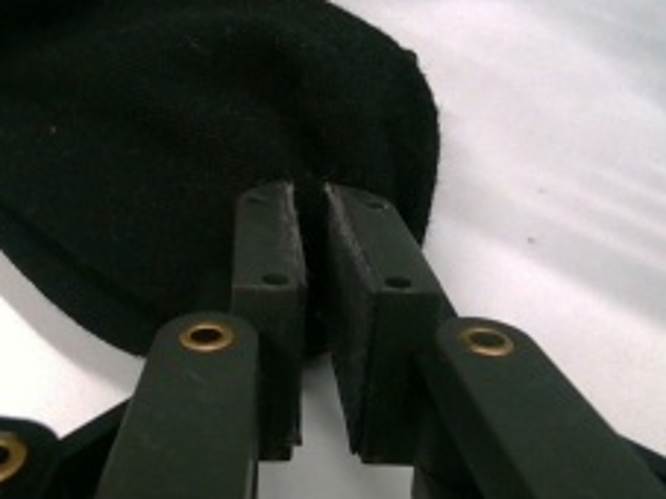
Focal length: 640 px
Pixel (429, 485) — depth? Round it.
About 3 in
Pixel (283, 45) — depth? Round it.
About 4 in
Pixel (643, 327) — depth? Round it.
About 5 in
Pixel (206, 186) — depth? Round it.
About 4 in
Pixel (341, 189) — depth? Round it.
About 4 in
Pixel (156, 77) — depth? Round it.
About 5 in
